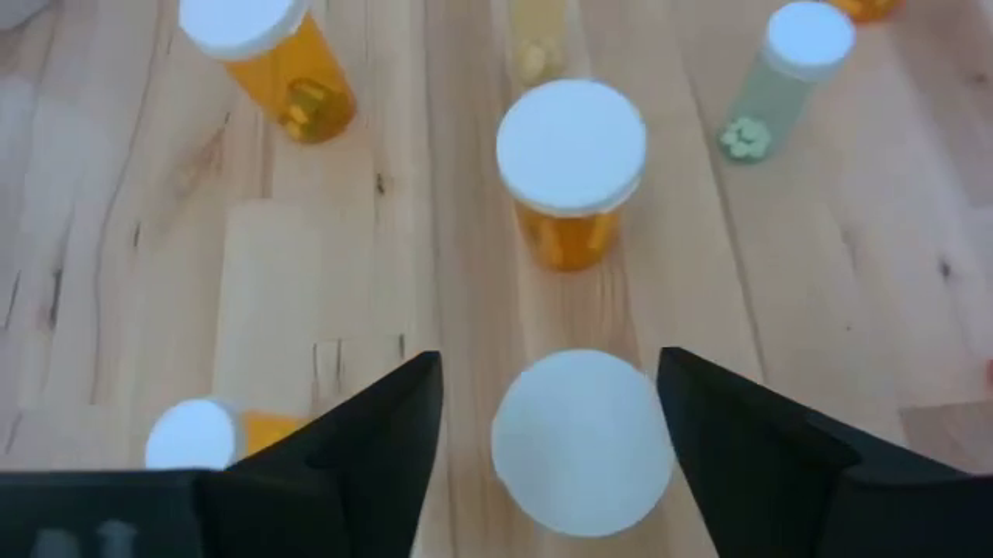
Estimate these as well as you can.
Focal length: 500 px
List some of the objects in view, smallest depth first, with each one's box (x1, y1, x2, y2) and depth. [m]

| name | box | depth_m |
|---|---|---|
| clear yellow vial | [144, 398, 304, 470] | 0.142 |
| clear yellow vial | [496, 79, 647, 271] | 0.156 |
| green vial | [717, 2, 855, 163] | 0.161 |
| clear yellow vial | [178, 0, 357, 143] | 0.187 |
| clear yellow vial | [510, 0, 568, 87] | 0.209 |

